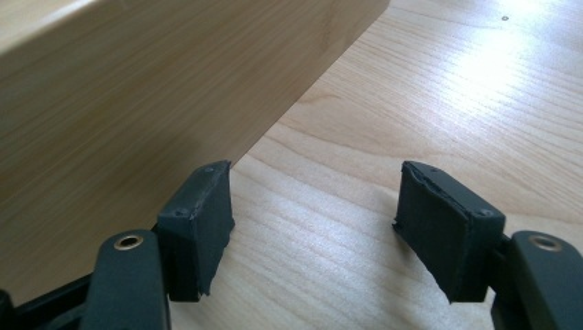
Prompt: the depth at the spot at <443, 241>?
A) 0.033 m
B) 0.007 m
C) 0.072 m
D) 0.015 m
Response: C

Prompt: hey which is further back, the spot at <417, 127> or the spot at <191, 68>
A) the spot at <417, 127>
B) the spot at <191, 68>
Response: A

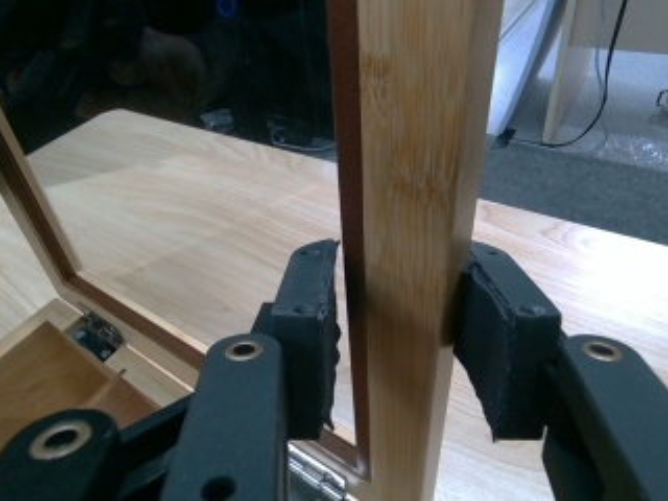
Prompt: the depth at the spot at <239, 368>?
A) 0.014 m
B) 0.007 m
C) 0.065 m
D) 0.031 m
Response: C

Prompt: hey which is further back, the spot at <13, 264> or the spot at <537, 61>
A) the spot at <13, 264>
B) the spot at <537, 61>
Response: B

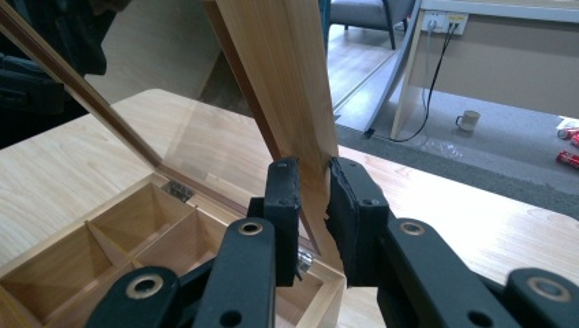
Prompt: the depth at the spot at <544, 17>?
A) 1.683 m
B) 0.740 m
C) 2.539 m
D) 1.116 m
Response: D

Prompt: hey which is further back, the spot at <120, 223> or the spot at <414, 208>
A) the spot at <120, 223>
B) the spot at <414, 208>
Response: B

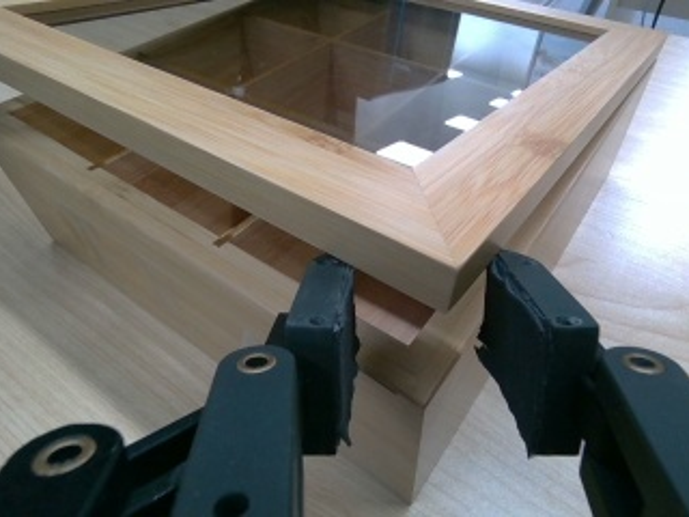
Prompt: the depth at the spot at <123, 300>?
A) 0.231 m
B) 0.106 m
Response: A

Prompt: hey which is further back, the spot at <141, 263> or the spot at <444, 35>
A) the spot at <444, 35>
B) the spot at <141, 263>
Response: A

